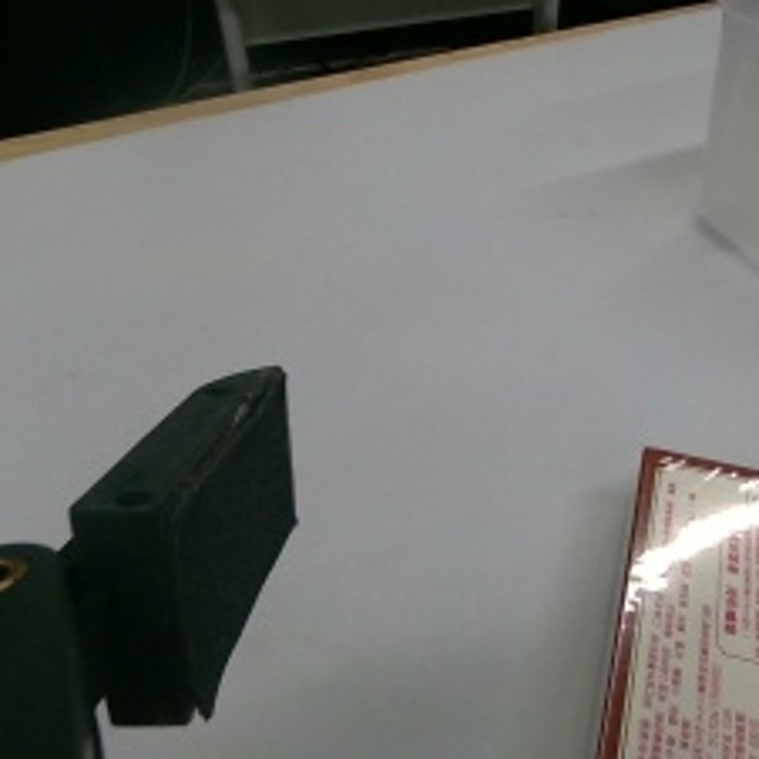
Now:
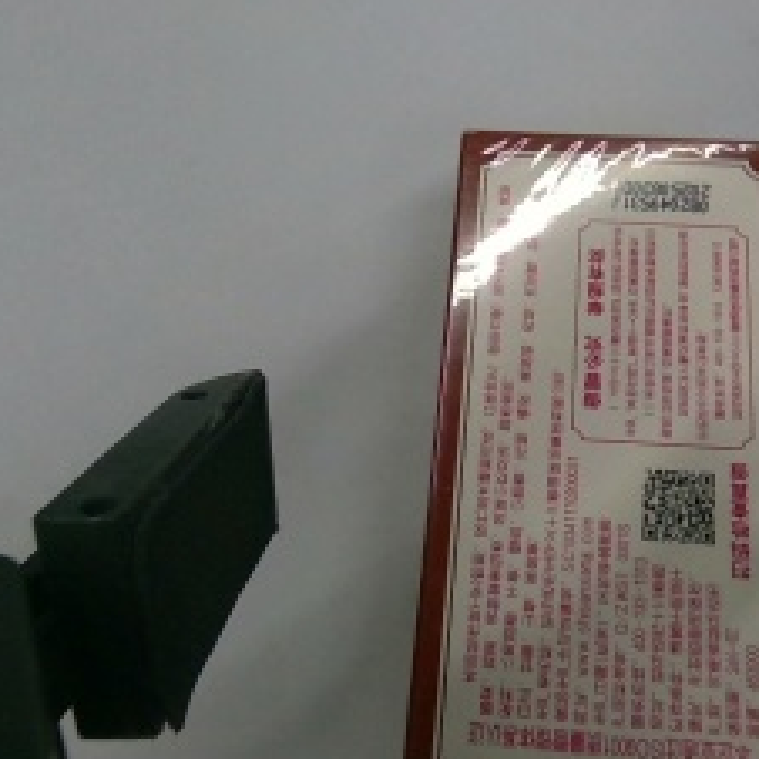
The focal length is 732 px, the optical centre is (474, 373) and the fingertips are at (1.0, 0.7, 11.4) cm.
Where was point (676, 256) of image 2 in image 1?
out of view
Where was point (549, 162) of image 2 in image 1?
[701, 475]
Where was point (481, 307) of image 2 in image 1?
[653, 554]
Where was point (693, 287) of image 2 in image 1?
out of view
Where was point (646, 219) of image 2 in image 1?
out of view
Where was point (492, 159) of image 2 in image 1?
[664, 466]
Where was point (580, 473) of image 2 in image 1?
[721, 677]
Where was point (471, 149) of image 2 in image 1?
[650, 459]
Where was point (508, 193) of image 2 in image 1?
[674, 487]
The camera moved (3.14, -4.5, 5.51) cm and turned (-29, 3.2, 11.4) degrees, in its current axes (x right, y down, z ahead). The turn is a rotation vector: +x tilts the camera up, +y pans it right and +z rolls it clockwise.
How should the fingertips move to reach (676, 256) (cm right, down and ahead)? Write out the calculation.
Same point in image 1: out of view, so can't triangulate
Estimated depth ≈ 12.4 cm
Right of the camera = (x − centre x) × depth ÷ focal length = (676 − 474) × 12.4 ÷ 732 = 3.4 cm
Down from the camera = (y − centre y) × depth ÷ focal length = (256 − 373) × 12.4 ÷ 732 = -2.0 cm
From the fingertips = (right, down, depth) − fingertips = (3.4, -2.0, 12.4) − (1.0, 0.7, 11.4) = (2.4, -2.7, 1.0) cm
If I closed now, would that point be between the fingertips? no
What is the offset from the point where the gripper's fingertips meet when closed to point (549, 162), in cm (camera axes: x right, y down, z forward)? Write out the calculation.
Same point in image 1: (701, 475)
Lens distortion: small
With the camera's turn undone = (701, 475) rotated by (29, -3.2, -11.4) degrees = (649, 47)
Disparity in y = 47 − 162 = -115 px
Pixels from centre = 47 − 373 = -326 px
Depth = (focal length × move down − pixels from centre × move ahead) ÷ disparity = (732 × (-4.5) − (-326) × 5.51) ÷ (-115) = (-3294 − (-1796.26)) ÷ (-115) = -1497.74 ÷ (-115) = 13.0 cm
Right of the camera = (x − centre x) × depth ÷ focal length = (549 − 474) × 13.0 ÷ 732 = 1.3 cm
Down from the camera = (y − centre y) × depth ÷ focal length = (162 − 373) × 13.0 ÷ 732 = -3.7 cm
From the fingertips = (right, down, depth) − fingertips = (1.3, -3.7, 13.0) − (1.0, 0.7, 11.4) = (0.3, -4.4, 1.6) cm
If I closed now, would that point be between the fingertips? no
